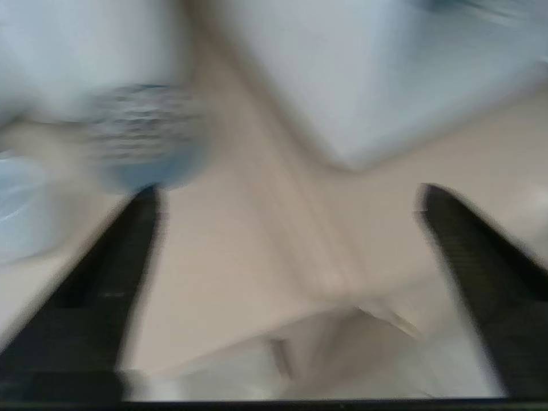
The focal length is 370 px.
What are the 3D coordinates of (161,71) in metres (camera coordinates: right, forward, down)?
(-0.140, 0.461, -0.168)

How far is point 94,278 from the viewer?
0.288ft

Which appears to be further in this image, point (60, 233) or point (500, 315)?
point (60, 233)

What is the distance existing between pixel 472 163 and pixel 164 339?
0.369 meters

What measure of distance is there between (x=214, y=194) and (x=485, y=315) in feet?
1.084

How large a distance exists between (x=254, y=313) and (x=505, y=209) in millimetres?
276

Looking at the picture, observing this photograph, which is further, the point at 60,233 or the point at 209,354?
the point at 60,233

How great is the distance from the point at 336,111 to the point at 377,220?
11.8 centimetres

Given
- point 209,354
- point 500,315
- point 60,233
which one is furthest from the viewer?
point 60,233

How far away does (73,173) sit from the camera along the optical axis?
0.422 m

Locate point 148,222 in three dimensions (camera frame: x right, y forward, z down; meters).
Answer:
(-0.039, 0.113, 0.005)

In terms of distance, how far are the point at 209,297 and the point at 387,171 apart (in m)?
0.232

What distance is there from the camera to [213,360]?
32.1cm

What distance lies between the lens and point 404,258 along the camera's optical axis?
35.6 cm

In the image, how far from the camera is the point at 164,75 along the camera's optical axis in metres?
0.468

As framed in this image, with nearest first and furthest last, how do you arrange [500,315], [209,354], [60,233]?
[500,315]
[209,354]
[60,233]

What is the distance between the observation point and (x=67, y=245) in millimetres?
370

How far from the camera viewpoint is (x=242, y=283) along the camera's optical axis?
344mm

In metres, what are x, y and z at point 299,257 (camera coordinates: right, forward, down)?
(0.022, 0.327, 0.046)

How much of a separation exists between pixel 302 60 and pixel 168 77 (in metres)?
0.208

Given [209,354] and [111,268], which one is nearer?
[111,268]

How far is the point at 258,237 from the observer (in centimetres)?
37.0

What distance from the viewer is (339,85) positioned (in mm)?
319
